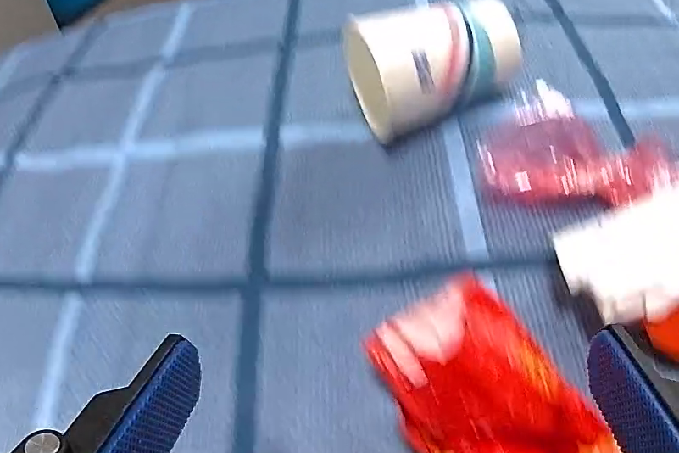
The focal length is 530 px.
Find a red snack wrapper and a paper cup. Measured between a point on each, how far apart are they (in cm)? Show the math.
Red snack wrapper: pixel (486, 407), depth ≈ 14.7 cm
Paper cup: pixel (416, 63), depth ≈ 26.1 cm
Difference in the image plane ≈ 13.2 cm
Depth difference = 26.1 − 14.7 = 11.4 cm
Straight-line distance = √(difference in the image plane² + depth difference²) = √(13.2² + 11.4²) = 17.4 cm
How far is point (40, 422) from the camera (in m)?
0.19
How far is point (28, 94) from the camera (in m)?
0.38
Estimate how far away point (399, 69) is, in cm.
25.7
